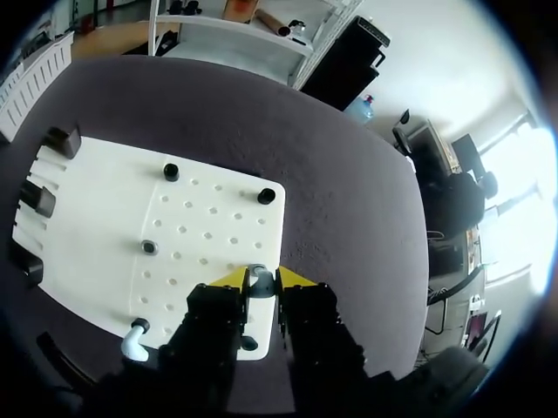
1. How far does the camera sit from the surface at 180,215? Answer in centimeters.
I'd say 13 cm.
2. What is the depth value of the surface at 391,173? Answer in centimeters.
29 cm from the camera.
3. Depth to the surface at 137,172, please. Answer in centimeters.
12 cm, roughly.
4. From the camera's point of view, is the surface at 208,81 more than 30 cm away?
no
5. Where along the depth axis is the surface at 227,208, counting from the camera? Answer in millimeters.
About 145 mm from the camera.
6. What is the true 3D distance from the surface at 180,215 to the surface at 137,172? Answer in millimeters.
That's roughly 54 mm.
